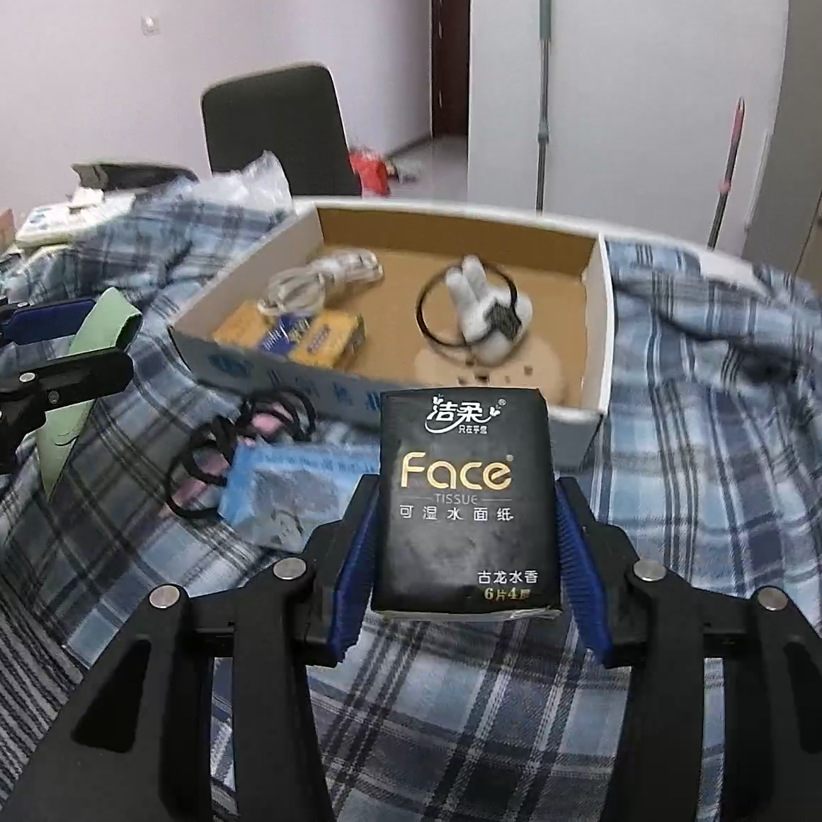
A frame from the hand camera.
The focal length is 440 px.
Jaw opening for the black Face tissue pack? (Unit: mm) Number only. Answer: 45
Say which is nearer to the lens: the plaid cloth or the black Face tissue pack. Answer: black Face tissue pack
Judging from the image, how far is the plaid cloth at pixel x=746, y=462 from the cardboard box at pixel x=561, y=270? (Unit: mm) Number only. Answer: 198
